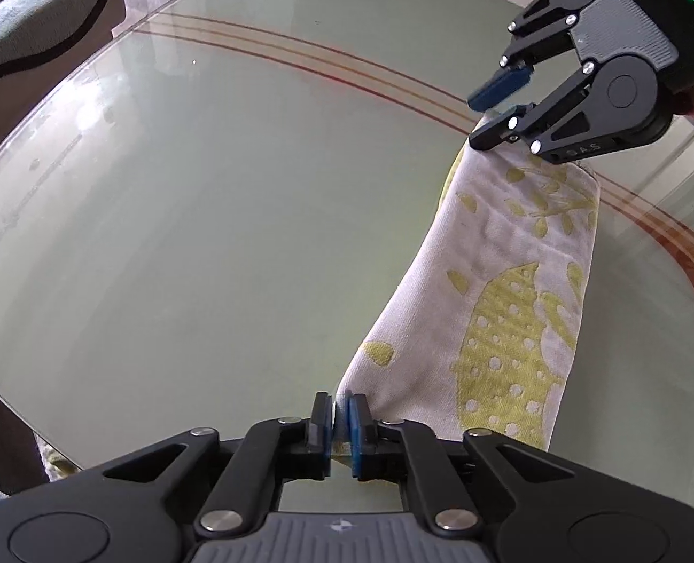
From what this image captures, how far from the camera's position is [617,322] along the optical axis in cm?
25.7

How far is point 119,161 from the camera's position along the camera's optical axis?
0.254 meters

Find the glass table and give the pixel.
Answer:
(187,219)

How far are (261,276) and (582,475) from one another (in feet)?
0.658

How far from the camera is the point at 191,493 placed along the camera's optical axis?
68 mm

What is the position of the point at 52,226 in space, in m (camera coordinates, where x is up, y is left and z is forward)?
(0.043, 0.212, 0.224)

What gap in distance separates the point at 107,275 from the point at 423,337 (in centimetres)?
19.3

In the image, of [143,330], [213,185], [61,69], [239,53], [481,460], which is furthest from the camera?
[61,69]

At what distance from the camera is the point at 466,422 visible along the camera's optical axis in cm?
17.3

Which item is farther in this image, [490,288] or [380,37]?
[380,37]

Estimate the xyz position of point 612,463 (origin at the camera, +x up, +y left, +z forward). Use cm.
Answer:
(-12.6, -18.9, 20.9)

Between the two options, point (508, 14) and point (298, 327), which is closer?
point (298, 327)

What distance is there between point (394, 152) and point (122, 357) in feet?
0.781

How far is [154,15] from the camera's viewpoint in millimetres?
352

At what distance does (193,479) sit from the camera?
70 millimetres

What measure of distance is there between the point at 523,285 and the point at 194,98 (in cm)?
28.9

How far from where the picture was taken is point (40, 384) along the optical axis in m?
0.180

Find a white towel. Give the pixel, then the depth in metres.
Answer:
(508, 304), 0.200 metres

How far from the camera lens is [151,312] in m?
0.211
